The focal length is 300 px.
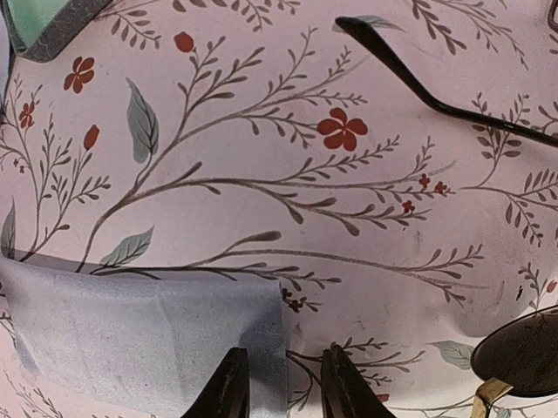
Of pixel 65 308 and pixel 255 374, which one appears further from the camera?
pixel 65 308

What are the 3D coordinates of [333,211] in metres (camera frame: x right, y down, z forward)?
(0.016, 0.001, 0.090)

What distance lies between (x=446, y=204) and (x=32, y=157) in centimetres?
16.5

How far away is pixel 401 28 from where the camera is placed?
83 millimetres

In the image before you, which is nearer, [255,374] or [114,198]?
[255,374]

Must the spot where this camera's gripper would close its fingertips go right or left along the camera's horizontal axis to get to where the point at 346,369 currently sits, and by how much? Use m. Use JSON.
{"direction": "right", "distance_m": 0.017}

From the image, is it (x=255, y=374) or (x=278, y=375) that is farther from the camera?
(x=278, y=375)

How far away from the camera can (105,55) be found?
9.2 cm

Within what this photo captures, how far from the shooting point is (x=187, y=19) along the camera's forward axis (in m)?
0.088

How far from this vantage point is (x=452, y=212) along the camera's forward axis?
0.087m

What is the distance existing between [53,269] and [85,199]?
0.038 m

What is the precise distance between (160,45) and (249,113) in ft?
0.144

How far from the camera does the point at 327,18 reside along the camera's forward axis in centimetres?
8.5

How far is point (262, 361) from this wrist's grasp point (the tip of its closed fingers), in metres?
0.008

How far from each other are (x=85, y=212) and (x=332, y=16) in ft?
0.373

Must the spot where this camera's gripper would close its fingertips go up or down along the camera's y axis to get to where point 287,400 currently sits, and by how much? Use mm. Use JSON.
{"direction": "down", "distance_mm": 21}

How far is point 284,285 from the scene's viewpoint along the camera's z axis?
9.3cm

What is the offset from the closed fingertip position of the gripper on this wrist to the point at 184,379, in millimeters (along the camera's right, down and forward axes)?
(-39, 15, 5)

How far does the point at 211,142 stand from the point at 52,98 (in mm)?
79

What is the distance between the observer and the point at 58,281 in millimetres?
100

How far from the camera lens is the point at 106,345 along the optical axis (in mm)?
101

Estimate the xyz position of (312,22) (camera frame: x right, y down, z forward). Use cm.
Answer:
(1.1, -6.2, 8.6)

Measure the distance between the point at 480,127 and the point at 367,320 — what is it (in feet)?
0.253

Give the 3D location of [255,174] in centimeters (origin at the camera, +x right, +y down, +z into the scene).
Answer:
(-0.8, -1.0, 9.1)

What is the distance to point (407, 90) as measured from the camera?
0.085 metres
